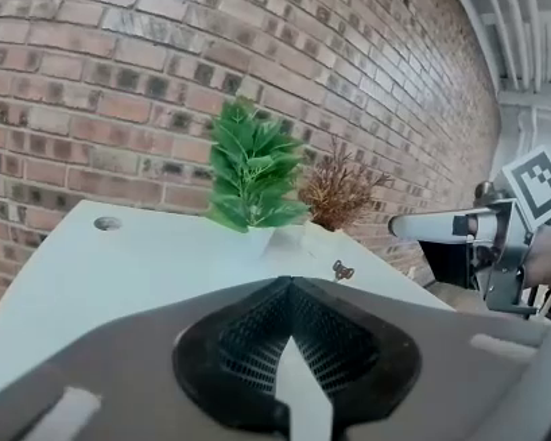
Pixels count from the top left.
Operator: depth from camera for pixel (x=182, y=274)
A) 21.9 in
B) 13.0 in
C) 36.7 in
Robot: B) 13.0 in
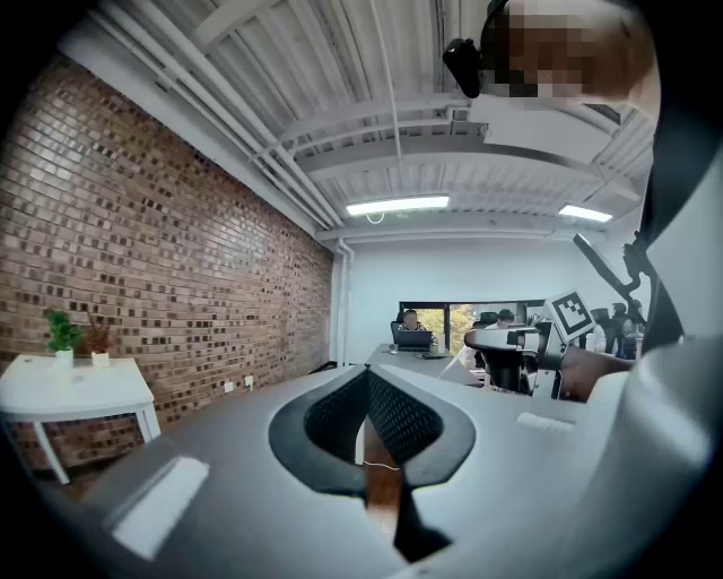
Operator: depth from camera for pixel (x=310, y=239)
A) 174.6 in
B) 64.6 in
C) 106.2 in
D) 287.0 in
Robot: C) 106.2 in
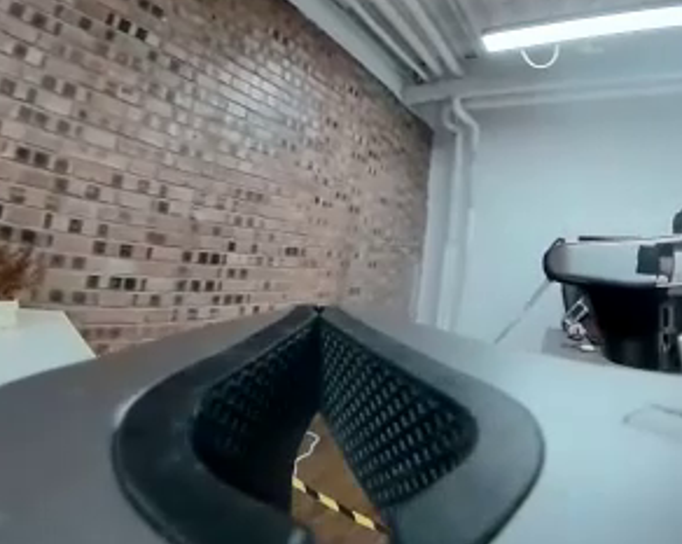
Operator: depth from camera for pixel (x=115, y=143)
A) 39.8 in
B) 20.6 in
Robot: A) 39.8 in
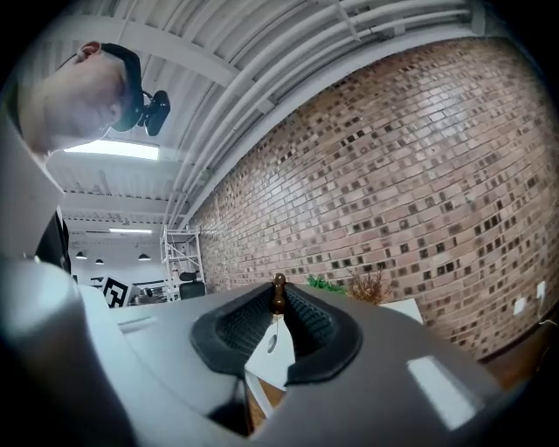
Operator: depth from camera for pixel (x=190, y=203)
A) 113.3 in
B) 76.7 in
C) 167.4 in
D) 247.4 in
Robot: A) 113.3 in
